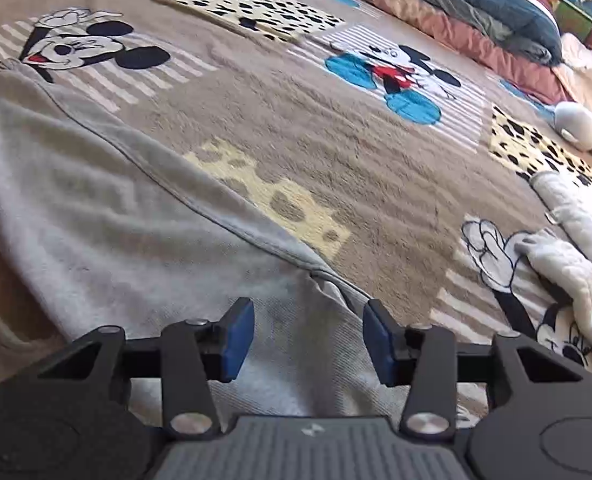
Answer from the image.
Point to the Mickey Mouse blanket, then give the depth in centimeters.
(288, 108), 40.5 cm
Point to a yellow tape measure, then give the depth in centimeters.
yellow tape measure not visible
Let me check the distance from the surface at (3, 46) to the surface at (425, 395).
53.0 cm
how far is the surface at (129, 150) from the surface at (60, 81) in real life
14.3 cm
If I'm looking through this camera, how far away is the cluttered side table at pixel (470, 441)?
can't see any cluttered side table
